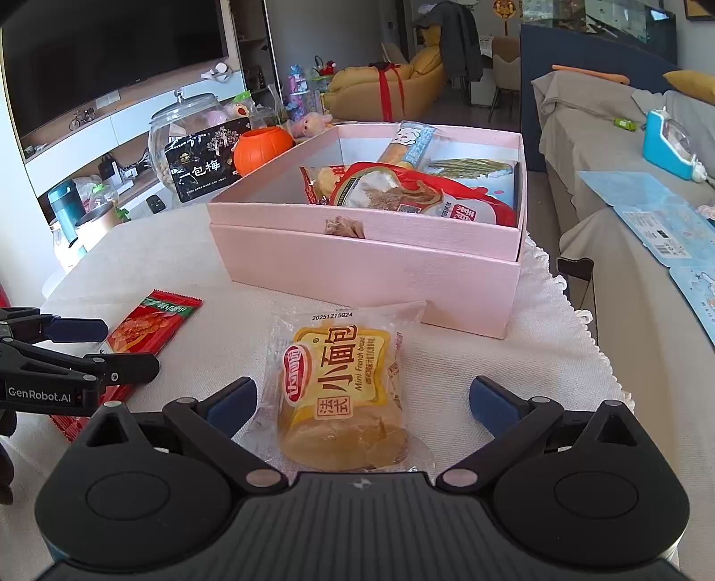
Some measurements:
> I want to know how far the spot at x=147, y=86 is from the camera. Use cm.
146.0 cm
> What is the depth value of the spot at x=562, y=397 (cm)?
13.7 cm
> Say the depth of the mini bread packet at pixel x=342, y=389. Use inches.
4.4 in
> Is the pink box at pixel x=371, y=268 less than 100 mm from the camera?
no
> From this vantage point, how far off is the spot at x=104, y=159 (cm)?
149.2 cm
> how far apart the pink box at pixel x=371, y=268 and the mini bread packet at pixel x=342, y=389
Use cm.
8.2 cm
